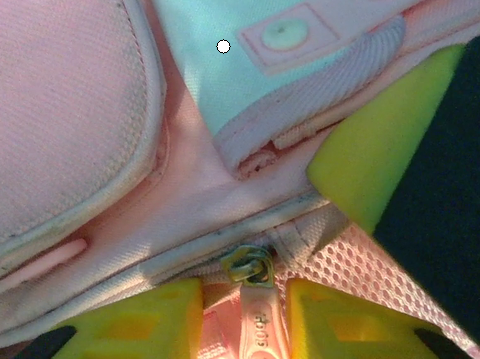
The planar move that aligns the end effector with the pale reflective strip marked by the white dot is 7 mm to the left and 64 mm up.
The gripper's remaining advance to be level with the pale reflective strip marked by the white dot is 41 mm.
